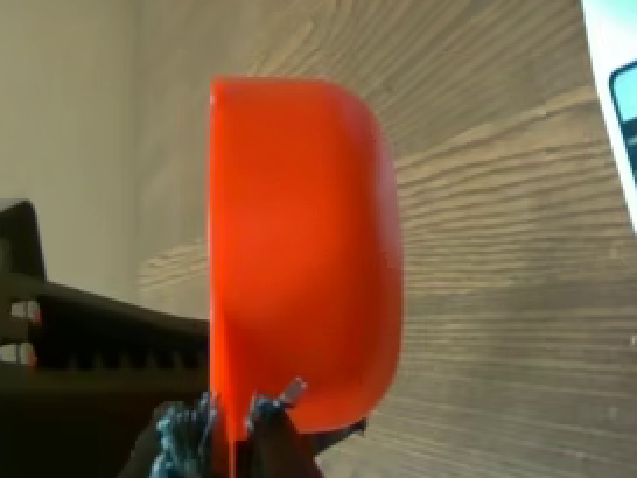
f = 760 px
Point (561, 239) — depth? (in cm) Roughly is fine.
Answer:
about 30 centimetres
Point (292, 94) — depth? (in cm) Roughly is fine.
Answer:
about 12 centimetres
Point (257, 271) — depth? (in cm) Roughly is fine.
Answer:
about 11 centimetres
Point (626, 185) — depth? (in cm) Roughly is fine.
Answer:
about 26 centimetres
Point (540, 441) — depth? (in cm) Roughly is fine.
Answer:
about 32 centimetres
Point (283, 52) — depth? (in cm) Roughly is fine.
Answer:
about 53 centimetres
